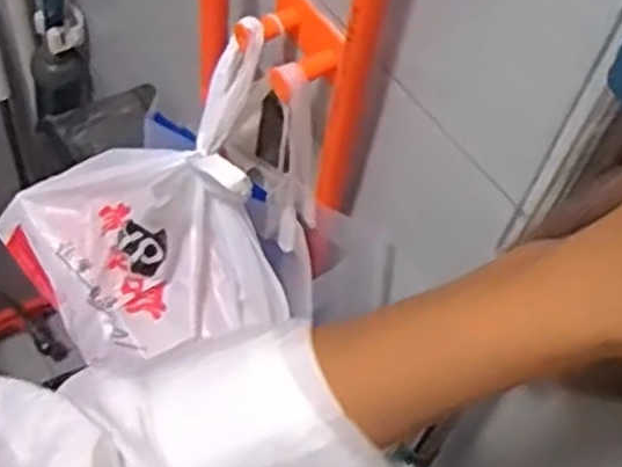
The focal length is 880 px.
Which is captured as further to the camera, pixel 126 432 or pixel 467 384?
pixel 126 432

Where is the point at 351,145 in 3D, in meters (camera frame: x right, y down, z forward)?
(0.026, -0.058, 0.588)

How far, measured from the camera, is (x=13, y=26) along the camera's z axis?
115.2cm

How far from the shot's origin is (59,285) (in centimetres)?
65.9

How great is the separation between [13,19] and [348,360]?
0.984 metres

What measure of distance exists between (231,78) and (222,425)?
33.7 cm

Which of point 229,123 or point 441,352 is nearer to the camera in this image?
point 441,352

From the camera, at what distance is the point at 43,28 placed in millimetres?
1008

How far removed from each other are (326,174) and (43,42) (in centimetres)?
54.6

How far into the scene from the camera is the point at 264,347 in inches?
13.01

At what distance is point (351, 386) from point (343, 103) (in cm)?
28.4

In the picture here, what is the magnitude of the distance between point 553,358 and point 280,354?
0.316ft

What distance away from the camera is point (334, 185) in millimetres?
625

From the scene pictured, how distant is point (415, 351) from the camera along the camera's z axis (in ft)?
0.975

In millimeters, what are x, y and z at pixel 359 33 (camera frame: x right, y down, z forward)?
(26, -112, 505)

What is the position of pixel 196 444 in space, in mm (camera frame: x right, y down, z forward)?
(-43, 79, 323)

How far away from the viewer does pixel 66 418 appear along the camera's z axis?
0.327 m

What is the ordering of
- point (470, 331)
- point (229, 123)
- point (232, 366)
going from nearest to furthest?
point (470, 331)
point (232, 366)
point (229, 123)

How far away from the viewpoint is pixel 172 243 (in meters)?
0.628

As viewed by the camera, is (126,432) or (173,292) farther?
(173,292)

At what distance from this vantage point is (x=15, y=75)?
1.210 m

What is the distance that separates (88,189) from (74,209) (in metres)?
0.020

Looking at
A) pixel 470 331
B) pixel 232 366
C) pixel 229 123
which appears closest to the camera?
pixel 470 331
